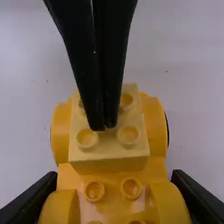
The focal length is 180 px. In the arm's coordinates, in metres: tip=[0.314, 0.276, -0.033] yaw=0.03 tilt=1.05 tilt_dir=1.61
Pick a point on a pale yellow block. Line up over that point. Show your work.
Pale yellow block: at (106, 153)
Where the gripper would land: (117, 181)
Error right in the image ≈ -0.004 m
Error up in the image ≈ 0.004 m
Image right, in the arm's axes = (cos(yaw), sin(yaw)) = (cos(0.03), sin(0.03)) = (1.000, 0.030)
Image up, in the arm's axes = (-sin(yaw), cos(yaw)) = (-0.030, 1.000)
Move = error right * image right + error up * image up = -0.004 * (1.000, 0.030) + 0.004 * (-0.030, 1.000) = (-0.004, 0.004) m
Goal = tip + move = (0.314, 0.276) + (-0.004, 0.004) = (0.310, 0.280) m
Distance to move = sqrt((-0.004)^2 + 0.004^2) = 0.006 m
Lined up already (within 0.02 m)? 0.006 < 0.02, so yes
